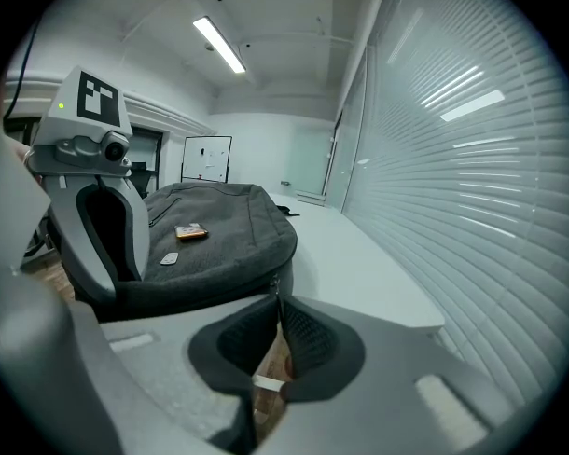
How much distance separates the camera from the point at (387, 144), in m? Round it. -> 0.46 meters
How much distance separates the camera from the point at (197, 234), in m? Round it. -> 0.18 meters
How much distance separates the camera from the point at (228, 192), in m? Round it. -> 0.38 meters
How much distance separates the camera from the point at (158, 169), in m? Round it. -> 2.41 meters
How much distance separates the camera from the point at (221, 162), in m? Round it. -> 2.51 meters
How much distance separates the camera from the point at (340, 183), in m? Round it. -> 1.18 meters
